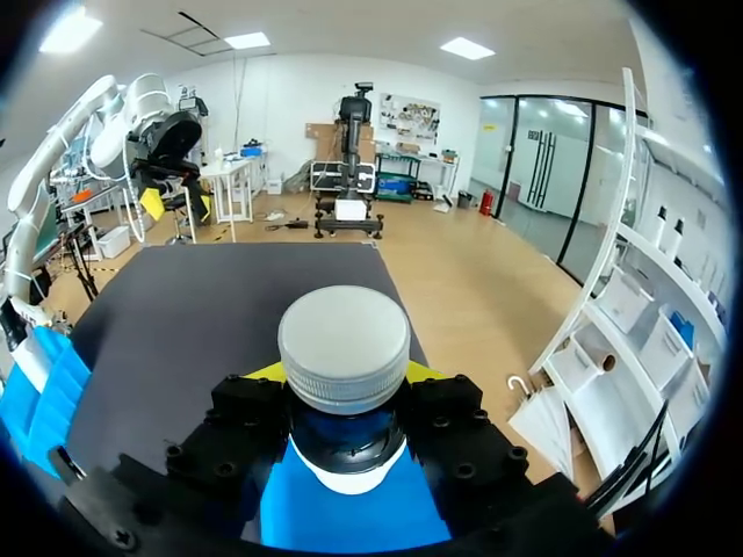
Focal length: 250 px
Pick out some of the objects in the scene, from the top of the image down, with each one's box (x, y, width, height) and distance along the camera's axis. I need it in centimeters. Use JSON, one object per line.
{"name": "cardboard box", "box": [305, 123, 69, 17], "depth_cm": 339.0}
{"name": "cardboard box", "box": [396, 142, 24, 12], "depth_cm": 391.3}
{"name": "white table", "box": [201, 157, 61, 86], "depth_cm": 175.4}
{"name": "red fire extinguisher", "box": [479, 190, 16, 26], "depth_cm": 365.2}
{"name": "black office chair", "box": [164, 194, 29, 51], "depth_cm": 192.3}

